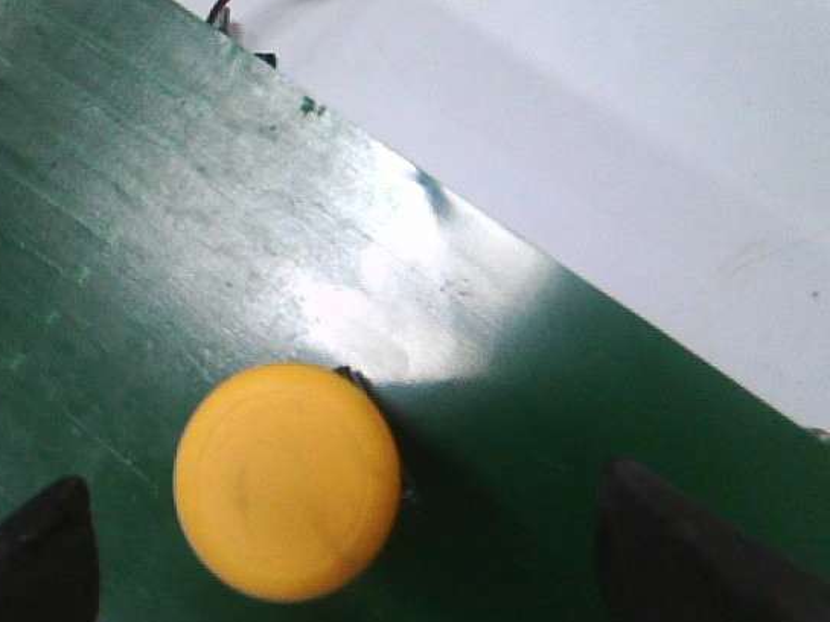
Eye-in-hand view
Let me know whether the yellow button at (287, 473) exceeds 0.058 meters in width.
Nope
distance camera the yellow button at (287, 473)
12.5 centimeters
